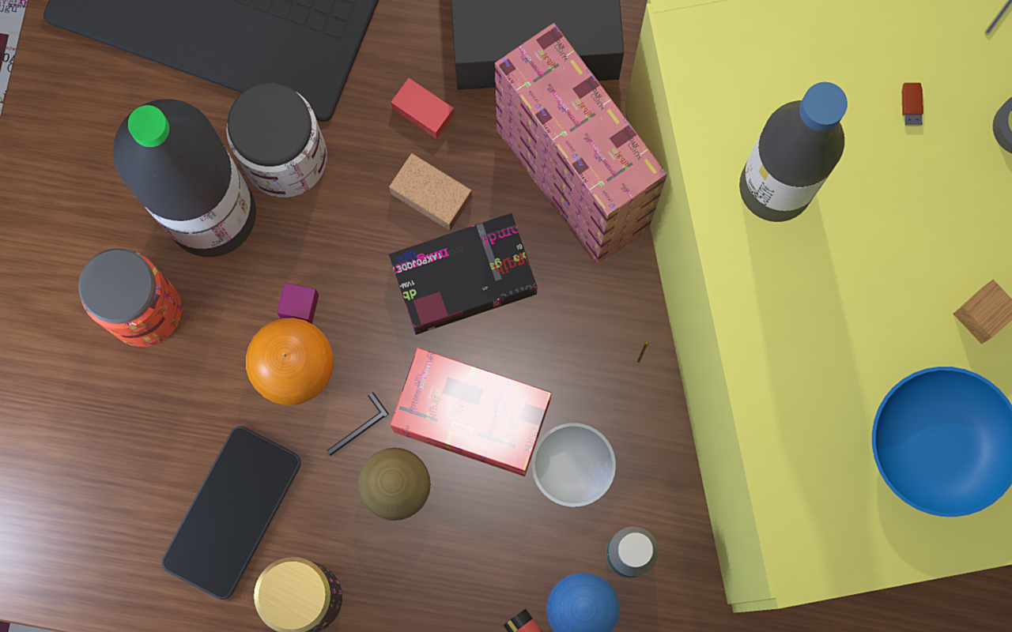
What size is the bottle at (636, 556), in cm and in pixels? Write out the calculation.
Real size ≈ 4.3 cm
Endpoints: (614, 535), (649, 569)
Size in the image = √((649 - 614)² + (569 - 535)²) = 49 px
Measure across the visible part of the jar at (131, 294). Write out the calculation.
Real size ≈ 6.9 cm
Endpoints: (102, 324), (157, 269)
Size in the image = √((157 - 102)² + (324 - 269)²) = 78 px
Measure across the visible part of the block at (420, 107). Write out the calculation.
Real size ≈ 5.6 cm
Endpoints: (398, 92), (446, 124)
Size in the image = √((446 - 398)² + (124 - 92)²) = 58 px
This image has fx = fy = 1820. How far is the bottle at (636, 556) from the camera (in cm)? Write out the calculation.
Depth = focal length · real size / size in the image = 1820 · 4.3 / 49 = 159.7 cm
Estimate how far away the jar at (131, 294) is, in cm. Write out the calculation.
Depth = focal length · real size / size in the image = 1820 · 6.9 / 78 = 161.0 cm
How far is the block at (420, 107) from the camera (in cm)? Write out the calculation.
Depth = focal length · real size / size in the image = 1820 · 5.6 / 58 = 175.7 cm
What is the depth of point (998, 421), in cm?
141.1
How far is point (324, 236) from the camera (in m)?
1.748
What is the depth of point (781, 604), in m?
1.401
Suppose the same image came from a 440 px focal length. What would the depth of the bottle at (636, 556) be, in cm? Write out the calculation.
Depth = focal length · real size / size in the image = 440 · 4.3 / 49 = 38.6 cm
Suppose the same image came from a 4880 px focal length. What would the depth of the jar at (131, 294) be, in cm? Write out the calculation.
Depth = focal length · real size / size in the image = 4880 · 6.9 / 78 = 431.7 cm
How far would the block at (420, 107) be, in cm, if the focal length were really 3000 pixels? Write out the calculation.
Depth = focal length · real size / size in the image = 3000 · 5.6 / 58 = 289.7 cm
